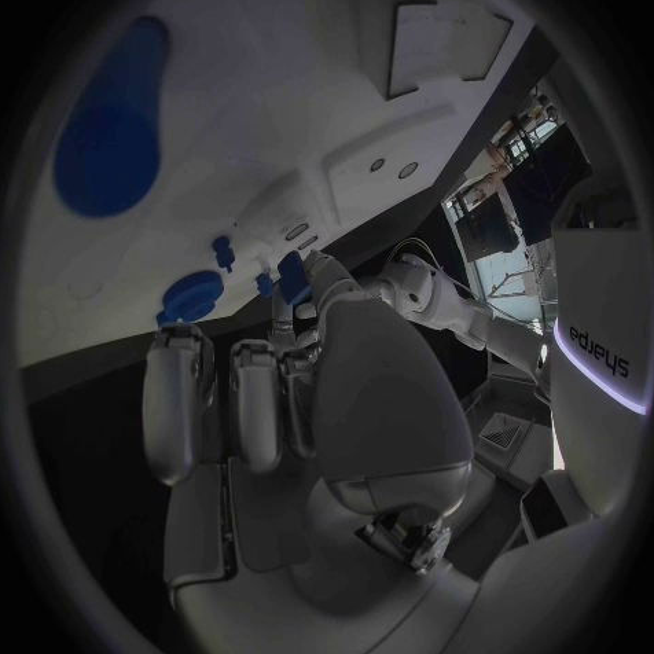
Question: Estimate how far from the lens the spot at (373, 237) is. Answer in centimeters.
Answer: 37.6 cm.

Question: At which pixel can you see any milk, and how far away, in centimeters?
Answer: Milk not found.

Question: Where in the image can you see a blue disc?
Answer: (194, 294)

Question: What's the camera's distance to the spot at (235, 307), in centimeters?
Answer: 28.0 cm.

